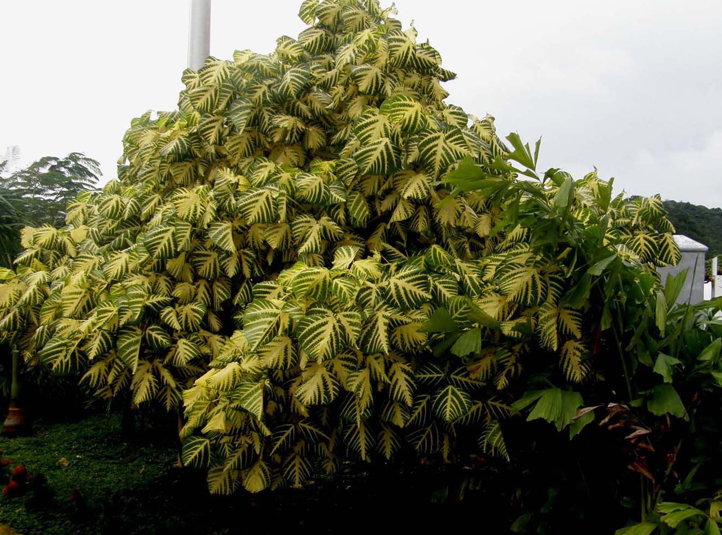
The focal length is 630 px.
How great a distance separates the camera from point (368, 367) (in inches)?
86.4

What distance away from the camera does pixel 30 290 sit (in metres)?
3.63

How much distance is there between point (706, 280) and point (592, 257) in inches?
475

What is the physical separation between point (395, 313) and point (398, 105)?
2.68 feet

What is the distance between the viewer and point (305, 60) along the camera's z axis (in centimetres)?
302

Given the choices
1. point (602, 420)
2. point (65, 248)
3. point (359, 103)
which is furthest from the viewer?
point (65, 248)

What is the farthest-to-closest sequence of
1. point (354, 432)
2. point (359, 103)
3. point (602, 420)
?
point (359, 103) → point (354, 432) → point (602, 420)

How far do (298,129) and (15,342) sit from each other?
2379mm

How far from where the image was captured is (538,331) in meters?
2.12

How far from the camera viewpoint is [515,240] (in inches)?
102

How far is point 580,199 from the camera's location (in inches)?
108

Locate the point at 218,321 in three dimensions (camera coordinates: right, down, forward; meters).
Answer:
(-0.66, 0.25, 2.94)

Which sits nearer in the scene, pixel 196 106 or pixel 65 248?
pixel 196 106

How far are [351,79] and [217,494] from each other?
83.7 inches

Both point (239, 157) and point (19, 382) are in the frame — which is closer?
point (239, 157)

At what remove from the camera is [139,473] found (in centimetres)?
380

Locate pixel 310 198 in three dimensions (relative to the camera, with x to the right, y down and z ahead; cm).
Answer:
(-20, -27, 251)

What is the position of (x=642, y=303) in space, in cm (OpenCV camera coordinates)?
(91, 12, 205)

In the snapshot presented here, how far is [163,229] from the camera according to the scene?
269cm

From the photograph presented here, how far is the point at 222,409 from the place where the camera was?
227 centimetres

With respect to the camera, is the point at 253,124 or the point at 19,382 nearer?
the point at 253,124

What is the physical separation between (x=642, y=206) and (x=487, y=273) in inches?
36.6

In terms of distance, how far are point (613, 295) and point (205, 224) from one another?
160 centimetres
